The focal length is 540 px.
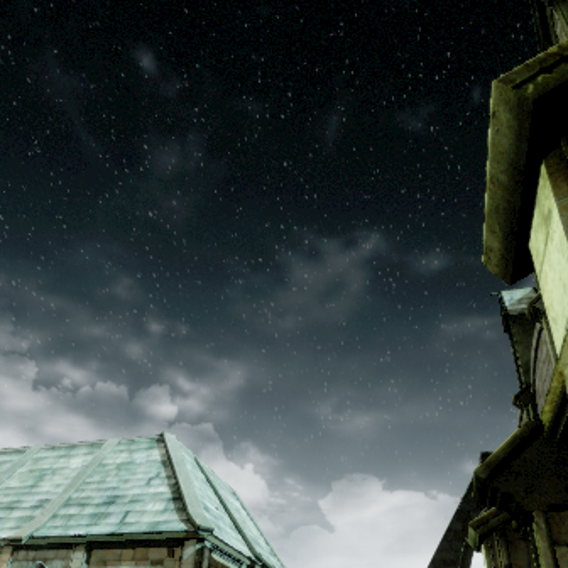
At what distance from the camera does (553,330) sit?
2096 mm

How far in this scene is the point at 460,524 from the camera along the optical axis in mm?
22357

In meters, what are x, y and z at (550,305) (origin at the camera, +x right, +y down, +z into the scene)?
(1.05, 0.10, 2.13)

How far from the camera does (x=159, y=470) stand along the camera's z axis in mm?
22358

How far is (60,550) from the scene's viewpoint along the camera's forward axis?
18669 millimetres

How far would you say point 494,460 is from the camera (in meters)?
4.09

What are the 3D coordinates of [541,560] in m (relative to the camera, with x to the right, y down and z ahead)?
(2.01, 2.17, 3.85)

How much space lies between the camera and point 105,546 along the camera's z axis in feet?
60.0

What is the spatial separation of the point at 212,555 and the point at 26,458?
12.6 meters

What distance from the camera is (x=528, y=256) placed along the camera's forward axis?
2485mm

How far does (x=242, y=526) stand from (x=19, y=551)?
9.72 m

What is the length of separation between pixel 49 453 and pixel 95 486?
537 cm

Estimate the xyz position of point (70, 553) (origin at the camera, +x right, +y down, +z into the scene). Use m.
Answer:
(-7.81, 9.89, 18.48)

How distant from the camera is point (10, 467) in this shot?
82.7ft

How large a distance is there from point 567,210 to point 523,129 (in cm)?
34

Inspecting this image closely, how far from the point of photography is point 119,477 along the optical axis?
22490mm
